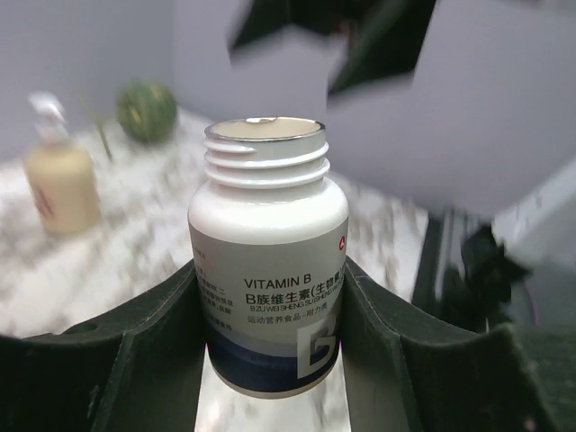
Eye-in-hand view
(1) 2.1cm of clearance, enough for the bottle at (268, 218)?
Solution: no
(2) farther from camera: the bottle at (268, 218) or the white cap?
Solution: the white cap
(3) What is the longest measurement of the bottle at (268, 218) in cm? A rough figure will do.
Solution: approx. 9cm
